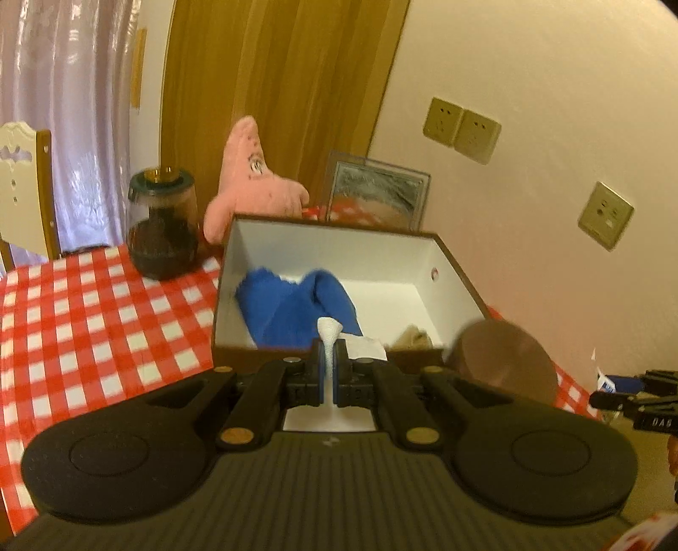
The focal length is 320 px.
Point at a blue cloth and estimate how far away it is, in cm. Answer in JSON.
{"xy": [281, 313], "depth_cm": 40.3}
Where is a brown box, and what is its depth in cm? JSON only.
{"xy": [398, 278], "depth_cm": 57.3}
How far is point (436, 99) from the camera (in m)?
0.577
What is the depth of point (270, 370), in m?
0.094
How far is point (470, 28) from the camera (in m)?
0.456
